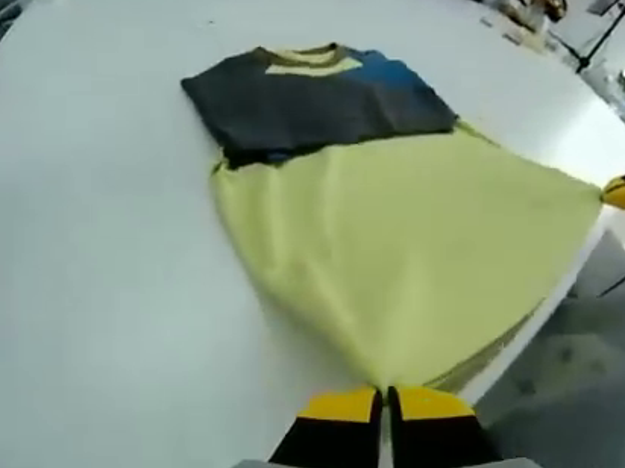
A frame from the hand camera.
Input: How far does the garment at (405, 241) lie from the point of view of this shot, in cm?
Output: Depth: 24.1 cm.
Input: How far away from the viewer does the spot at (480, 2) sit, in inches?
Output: The camera is 50.7 in from the spot at (480, 2).
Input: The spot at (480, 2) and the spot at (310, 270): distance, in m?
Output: That's roughly 1.932 m.
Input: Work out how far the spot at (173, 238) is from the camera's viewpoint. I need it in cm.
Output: Estimated at 23.1 cm.
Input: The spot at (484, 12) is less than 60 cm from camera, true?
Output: No
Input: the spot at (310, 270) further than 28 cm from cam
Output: No
